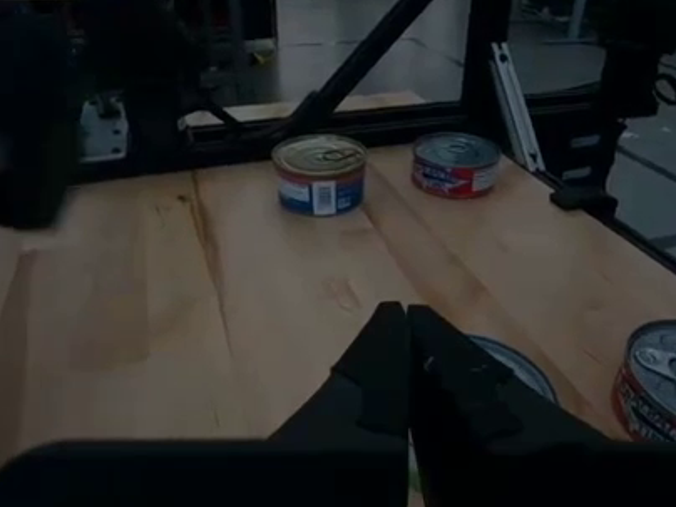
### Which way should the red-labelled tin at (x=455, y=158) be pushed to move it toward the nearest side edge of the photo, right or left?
right

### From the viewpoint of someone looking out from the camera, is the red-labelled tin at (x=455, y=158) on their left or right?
right

